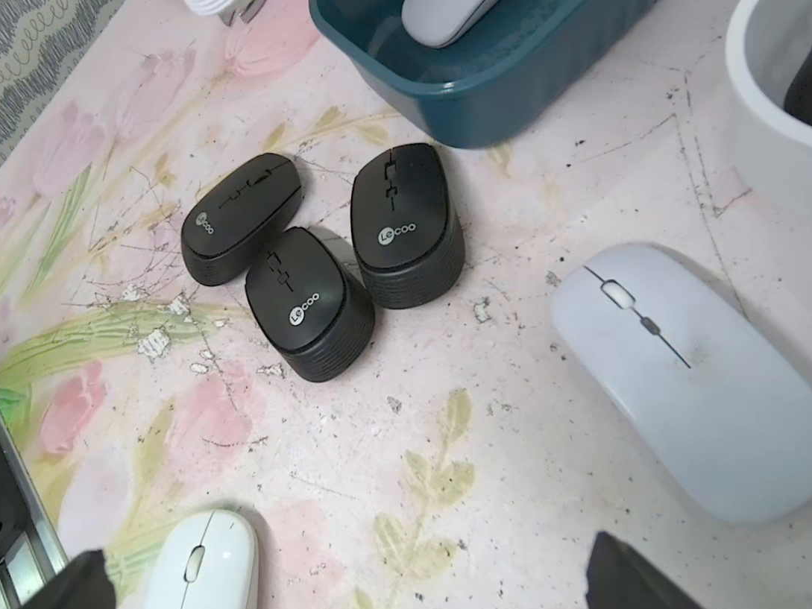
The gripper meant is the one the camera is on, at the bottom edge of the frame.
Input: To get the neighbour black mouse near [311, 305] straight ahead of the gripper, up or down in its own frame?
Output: down
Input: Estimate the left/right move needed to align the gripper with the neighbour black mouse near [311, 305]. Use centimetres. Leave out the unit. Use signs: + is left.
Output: 2.1
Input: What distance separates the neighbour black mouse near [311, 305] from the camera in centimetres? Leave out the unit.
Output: 26.9
